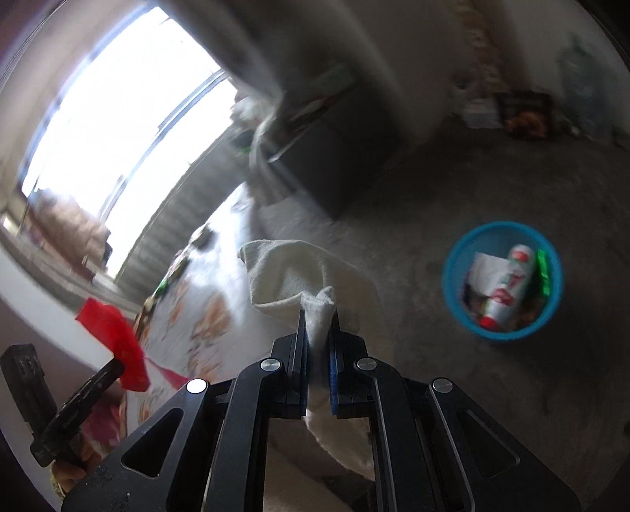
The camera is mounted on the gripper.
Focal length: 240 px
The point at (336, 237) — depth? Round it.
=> Its depth is about 97 cm.
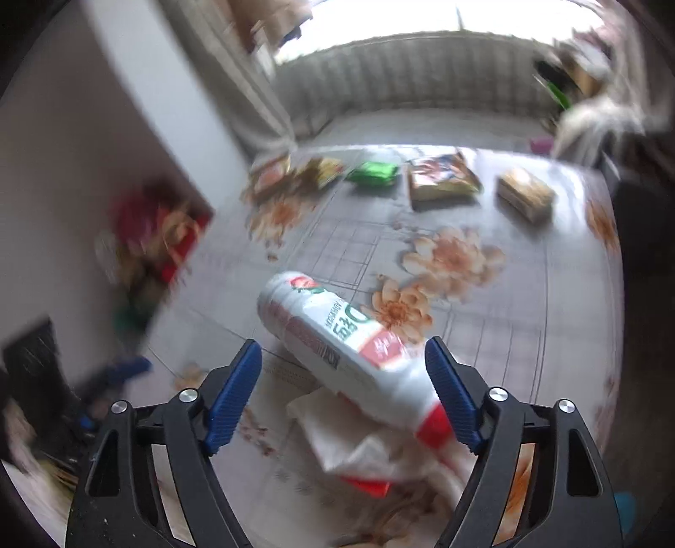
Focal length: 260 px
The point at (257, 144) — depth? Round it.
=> Its depth is about 99 cm.
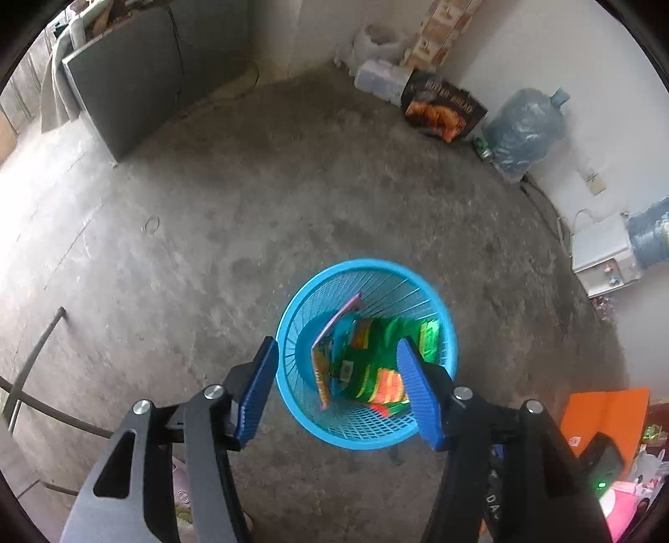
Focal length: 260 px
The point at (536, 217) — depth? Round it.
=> Its depth is about 80 cm.
